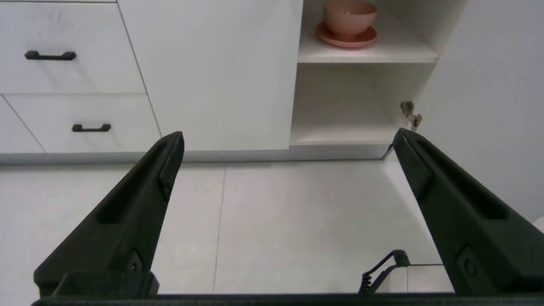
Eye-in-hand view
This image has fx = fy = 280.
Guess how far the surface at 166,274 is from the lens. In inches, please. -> The surface at 166,274 sits about 28.6 inches away.
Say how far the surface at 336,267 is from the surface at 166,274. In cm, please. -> Around 44.6 centimetres, point to point.
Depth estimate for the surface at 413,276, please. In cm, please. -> Around 48.0 centimetres.
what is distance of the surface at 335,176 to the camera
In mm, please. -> The camera is 957 millimetres from the surface at 335,176.
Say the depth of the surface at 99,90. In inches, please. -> The surface at 99,90 sits about 28.5 inches away.
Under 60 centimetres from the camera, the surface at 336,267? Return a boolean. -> False
